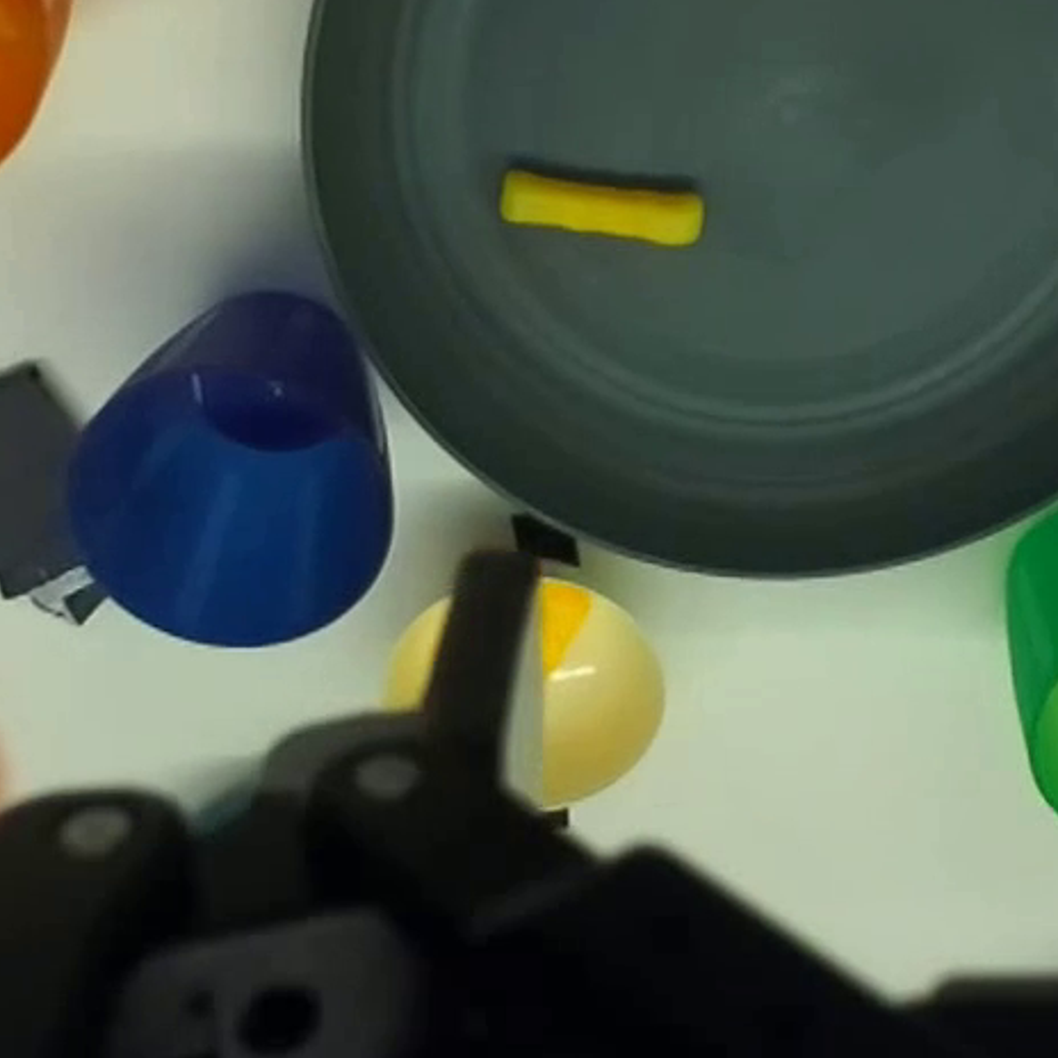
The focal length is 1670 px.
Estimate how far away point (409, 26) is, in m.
0.425
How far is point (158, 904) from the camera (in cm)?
10.3
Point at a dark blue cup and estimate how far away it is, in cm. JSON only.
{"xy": [231, 452], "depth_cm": 41.2}
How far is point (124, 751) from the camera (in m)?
0.528
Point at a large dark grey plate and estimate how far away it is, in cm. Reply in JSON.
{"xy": [972, 99], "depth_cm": 44.8}
